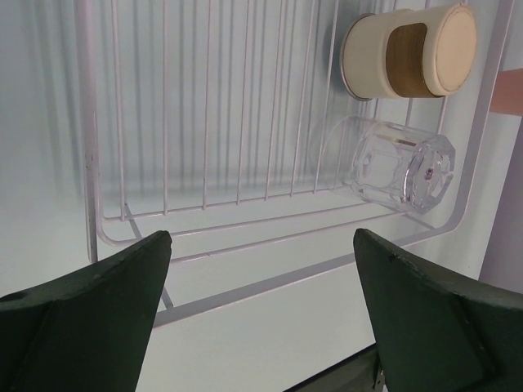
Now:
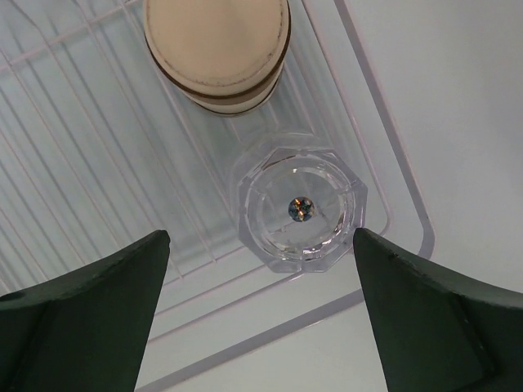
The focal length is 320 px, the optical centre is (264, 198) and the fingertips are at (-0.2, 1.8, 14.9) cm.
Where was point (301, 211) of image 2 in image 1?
[429, 175]
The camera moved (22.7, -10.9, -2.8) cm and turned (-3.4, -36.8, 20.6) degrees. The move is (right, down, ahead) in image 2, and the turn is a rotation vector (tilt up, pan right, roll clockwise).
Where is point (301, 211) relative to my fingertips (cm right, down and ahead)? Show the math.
Match in image 1: (429, 175)
Lens distortion: small
With the camera's turn undone = (429, 175) rotated by (3.4, 36.8, -20.6) degrees = (863, -53)
Disparity in x = 863 - 301 = 562 px
Pixels from centre = 863 - 264 = 599 px
Depth = (focal length * move right - pixels from centre * move ahead) / disparity = (320 * 22.7 - 599 * (-2.8)) / 562 = (7264 - (-1677.2)) / 562 = 8941.2 / 562 = 15.9 cm
Right of the camera = (x - centre x) * depth / focal length = (301 - 264) * 15.9 / 320 = 1.8 cm
Down from the camera = (y - centre y) * depth / focal length = (211 - 198) * 15.9 / 320 = 0.6 cm
Offset = (right, down, depth) - fingertips = (1.8, 0.6, 15.9) - (-0.2, 1.8, 14.9) = (2.0, -1.2, 1.0) cm
Between the fingers? maybe
